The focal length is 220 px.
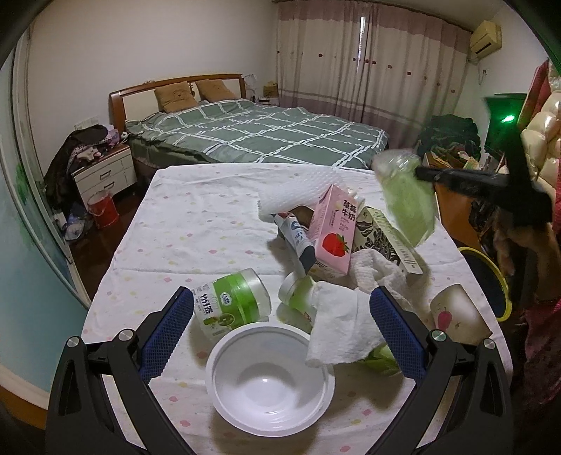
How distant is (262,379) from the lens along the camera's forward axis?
16.5cm

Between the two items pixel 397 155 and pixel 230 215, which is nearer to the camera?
pixel 397 155

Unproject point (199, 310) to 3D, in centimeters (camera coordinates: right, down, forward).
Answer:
(-6.9, 6.9, 17.1)

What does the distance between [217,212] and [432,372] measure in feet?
1.16

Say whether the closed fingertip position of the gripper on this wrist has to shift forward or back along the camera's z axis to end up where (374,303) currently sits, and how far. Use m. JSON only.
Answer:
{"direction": "back", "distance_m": 0.028}

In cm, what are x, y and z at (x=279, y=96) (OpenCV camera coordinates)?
(2.3, -212.3, 294.3)

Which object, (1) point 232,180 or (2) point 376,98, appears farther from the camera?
(2) point 376,98

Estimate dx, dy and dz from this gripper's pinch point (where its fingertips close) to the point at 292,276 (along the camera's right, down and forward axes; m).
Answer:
(0.015, 0.012, 0.089)

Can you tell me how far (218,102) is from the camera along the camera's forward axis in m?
2.00

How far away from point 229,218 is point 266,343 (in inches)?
8.72

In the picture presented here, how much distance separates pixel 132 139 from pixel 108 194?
21.18 inches

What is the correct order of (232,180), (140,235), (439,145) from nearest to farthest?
(140,235) < (232,180) < (439,145)

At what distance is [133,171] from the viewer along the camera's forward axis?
155.1 centimetres

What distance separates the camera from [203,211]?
353mm

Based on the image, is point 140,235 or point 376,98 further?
point 376,98

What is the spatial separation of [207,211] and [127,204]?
1.74 m

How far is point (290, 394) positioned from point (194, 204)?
0.33 m

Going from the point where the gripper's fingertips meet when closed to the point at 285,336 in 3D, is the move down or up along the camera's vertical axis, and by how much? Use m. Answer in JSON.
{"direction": "down", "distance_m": 0.053}

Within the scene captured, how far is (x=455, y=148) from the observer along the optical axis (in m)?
1.44

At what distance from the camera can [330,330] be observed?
6.10 inches

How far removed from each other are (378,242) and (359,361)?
134 millimetres

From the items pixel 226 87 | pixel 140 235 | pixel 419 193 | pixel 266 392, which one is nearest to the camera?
pixel 266 392

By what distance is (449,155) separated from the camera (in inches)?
55.59

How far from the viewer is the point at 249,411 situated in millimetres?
139

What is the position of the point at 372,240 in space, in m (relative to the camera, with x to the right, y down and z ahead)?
(0.112, 0.011, 0.241)

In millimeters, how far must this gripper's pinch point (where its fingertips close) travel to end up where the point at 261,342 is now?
74

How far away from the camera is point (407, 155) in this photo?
0.23 metres
